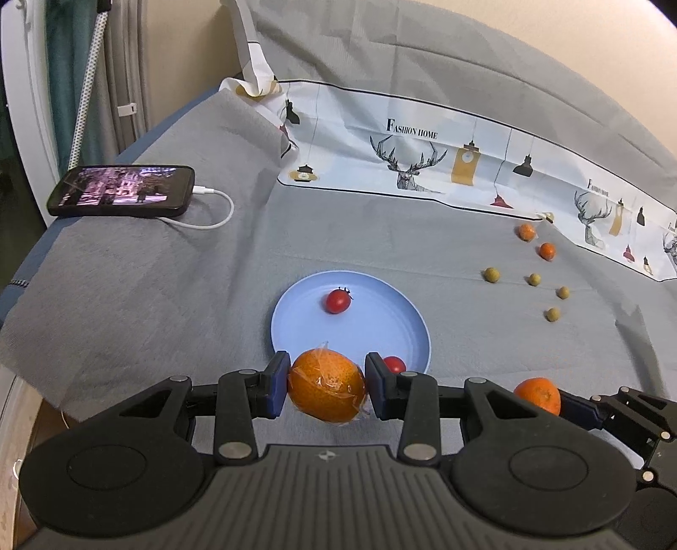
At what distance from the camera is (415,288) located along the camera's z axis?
0.483 meters

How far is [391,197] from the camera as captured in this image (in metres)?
0.637

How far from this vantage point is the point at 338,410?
0.122 meters

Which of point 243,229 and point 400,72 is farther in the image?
point 400,72

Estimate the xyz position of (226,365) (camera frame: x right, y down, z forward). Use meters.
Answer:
(-0.109, 0.087, 0.312)

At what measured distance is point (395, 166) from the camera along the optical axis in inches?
27.95

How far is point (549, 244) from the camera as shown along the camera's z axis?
59.3 cm

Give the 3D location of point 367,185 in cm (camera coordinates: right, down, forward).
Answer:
(8.0, -21.1, 65.9)

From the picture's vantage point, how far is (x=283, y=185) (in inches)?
23.80

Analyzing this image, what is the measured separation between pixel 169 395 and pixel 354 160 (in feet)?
2.292

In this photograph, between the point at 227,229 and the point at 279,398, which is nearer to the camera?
the point at 279,398

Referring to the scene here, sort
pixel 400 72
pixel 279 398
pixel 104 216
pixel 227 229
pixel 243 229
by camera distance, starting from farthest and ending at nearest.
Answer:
1. pixel 400 72
2. pixel 243 229
3. pixel 227 229
4. pixel 104 216
5. pixel 279 398

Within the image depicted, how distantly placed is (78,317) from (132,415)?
0.571ft

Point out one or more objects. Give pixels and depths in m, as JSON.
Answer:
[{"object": "phone", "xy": [122, 191], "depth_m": 0.258}, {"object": "table", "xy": [139, 288], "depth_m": 0.227}, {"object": "blue plate", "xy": [296, 322], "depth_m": 0.394}]

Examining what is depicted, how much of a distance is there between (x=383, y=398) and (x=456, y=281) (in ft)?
1.497

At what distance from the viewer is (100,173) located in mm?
263

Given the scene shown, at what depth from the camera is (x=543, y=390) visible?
15.8 centimetres

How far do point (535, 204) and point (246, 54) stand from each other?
2.593 ft
